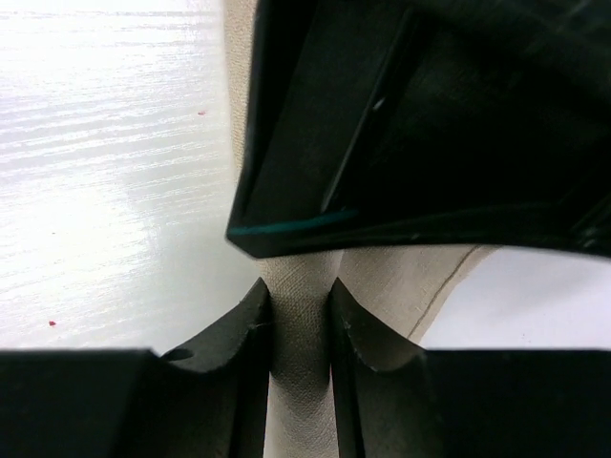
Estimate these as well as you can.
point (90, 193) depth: 0.134 m
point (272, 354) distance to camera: 0.128 m
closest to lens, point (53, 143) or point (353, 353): point (353, 353)
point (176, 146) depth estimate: 0.139 m
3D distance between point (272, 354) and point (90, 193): 0.087 m
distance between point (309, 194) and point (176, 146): 0.073 m
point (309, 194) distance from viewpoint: 0.090 m
